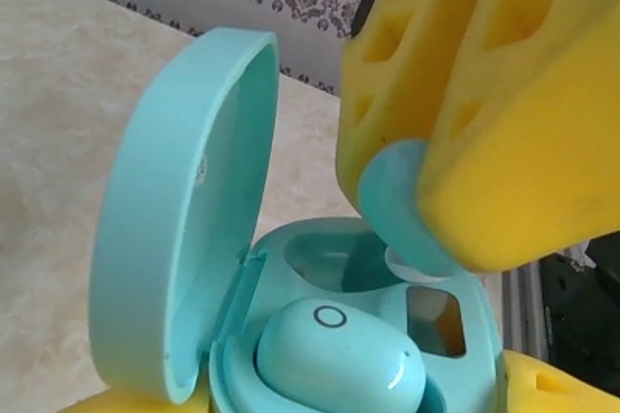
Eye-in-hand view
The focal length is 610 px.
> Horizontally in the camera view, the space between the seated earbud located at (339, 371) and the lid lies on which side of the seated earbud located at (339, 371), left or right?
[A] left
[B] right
A
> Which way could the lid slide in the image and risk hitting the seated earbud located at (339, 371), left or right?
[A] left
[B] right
B
